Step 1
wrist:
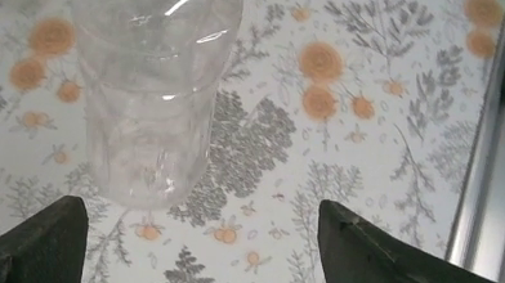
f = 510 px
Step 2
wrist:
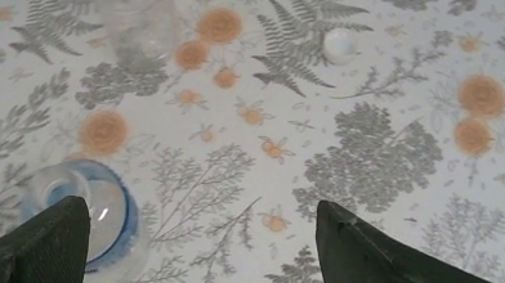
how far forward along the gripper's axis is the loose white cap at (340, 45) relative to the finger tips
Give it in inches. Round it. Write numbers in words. eleven inches
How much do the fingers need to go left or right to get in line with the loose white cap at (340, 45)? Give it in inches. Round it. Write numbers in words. right by five inches
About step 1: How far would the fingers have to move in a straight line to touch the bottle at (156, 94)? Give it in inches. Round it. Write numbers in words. two inches
